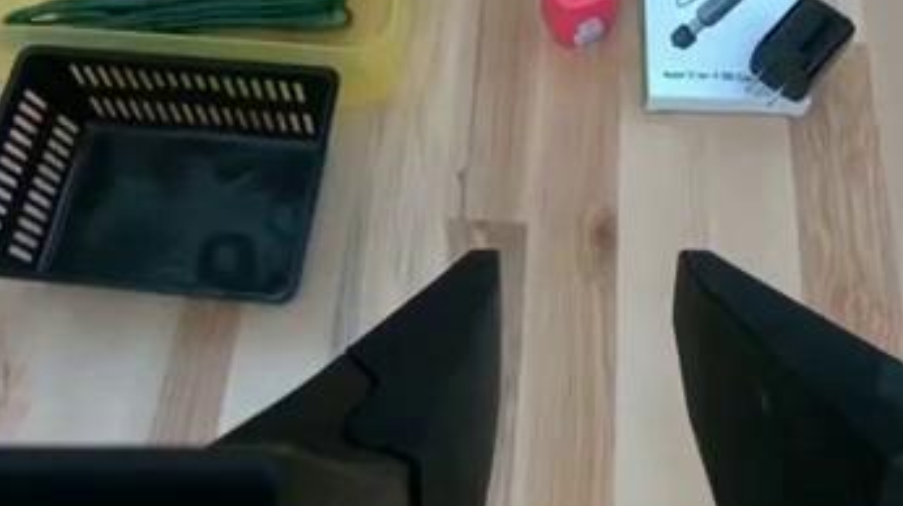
So how long's the small black plug-in charger block @ column 810, row 35?
Answer: 0.049 m
How wide is the small black plug-in charger block @ column 810, row 35, for grasping purposes?
Answer: 0.031 m
What depth does the camera see the small black plug-in charger block @ column 810, row 35 at?
Answer: 0.408 m
